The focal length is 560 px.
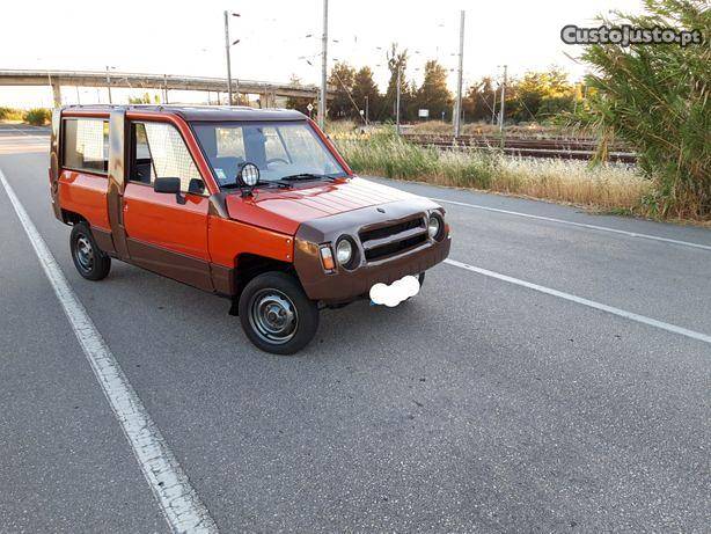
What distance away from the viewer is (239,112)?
498cm

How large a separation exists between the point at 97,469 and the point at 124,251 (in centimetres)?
284

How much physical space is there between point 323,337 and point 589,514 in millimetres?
2467

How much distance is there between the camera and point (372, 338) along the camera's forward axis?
14.8ft

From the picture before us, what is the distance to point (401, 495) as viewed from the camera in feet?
8.81

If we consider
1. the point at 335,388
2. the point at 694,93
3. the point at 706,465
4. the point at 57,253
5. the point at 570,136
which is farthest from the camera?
the point at 570,136

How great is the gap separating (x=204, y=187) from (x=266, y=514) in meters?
2.69

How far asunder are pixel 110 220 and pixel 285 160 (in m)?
1.84

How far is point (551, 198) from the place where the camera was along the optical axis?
12156 millimetres

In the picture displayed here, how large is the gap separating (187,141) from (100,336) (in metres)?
1.76

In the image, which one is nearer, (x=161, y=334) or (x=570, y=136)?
(x=161, y=334)

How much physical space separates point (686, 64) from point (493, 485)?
8.67 meters

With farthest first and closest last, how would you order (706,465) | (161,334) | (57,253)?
(57,253)
(161,334)
(706,465)

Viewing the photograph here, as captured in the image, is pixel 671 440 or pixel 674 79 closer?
pixel 671 440

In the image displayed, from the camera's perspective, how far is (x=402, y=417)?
11.0 ft

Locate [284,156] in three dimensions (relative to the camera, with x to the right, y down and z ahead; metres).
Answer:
(-0.65, -1.00, 5.04)

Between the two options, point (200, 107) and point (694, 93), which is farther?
point (694, 93)

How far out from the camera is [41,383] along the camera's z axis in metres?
3.79

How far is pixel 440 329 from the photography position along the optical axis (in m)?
4.70

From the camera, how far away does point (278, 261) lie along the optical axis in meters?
4.19

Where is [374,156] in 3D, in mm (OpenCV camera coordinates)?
(599, -3451, 17438)

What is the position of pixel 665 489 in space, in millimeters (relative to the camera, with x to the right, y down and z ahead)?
(1511, 1084, 2711)

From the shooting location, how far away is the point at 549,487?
2.74 m
